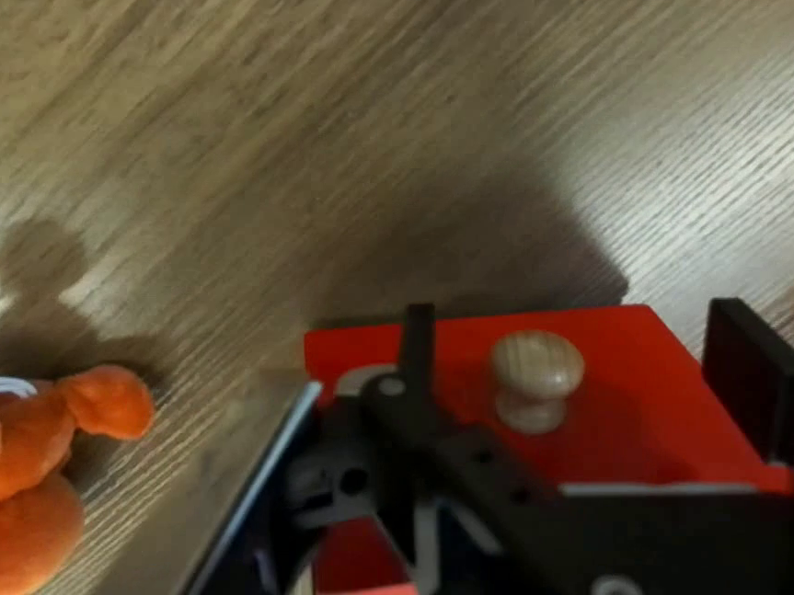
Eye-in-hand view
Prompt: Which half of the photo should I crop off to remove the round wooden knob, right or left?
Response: Right.

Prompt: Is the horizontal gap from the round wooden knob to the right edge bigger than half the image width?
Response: No.

